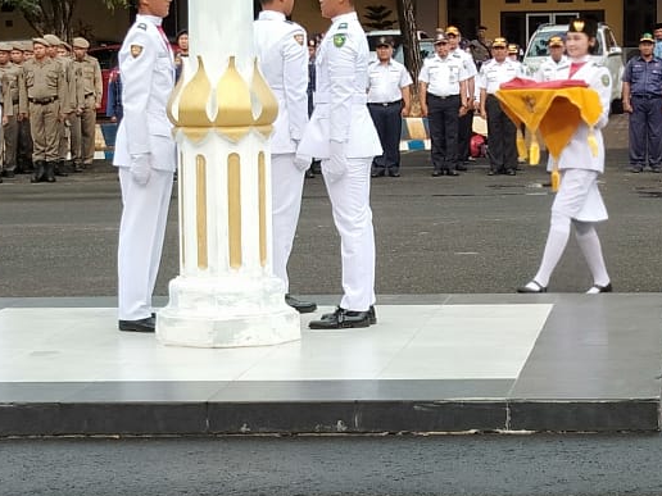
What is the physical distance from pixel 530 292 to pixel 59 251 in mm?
5877

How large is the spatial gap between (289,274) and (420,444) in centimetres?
656

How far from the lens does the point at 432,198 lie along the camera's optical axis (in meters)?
21.9

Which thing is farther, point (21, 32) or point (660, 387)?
point (21, 32)

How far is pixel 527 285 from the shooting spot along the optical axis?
41.8 ft

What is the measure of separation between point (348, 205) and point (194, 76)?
1432mm

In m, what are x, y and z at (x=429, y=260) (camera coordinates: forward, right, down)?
(15.00, 0.83, 0.11)

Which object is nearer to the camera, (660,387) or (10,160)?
(660,387)

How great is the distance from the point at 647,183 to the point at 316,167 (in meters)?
6.12

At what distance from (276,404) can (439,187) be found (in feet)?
51.2

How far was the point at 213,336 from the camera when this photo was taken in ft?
32.4

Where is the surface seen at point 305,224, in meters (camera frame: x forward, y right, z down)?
(18.54, -0.26, -0.24)

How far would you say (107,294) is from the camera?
13416 millimetres

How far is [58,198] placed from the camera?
23.4 m

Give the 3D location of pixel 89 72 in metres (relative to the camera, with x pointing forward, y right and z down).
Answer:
(27.62, -3.72, -2.71)

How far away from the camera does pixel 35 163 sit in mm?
27399

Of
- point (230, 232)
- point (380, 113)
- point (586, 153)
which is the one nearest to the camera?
point (230, 232)

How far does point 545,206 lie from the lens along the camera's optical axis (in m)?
20.1

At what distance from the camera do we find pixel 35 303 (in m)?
12.1

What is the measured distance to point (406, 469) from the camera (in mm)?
7362

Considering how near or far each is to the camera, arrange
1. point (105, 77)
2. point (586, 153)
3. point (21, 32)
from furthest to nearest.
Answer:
1. point (21, 32)
2. point (105, 77)
3. point (586, 153)

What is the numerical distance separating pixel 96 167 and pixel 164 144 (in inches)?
780

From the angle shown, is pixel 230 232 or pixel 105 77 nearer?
pixel 230 232
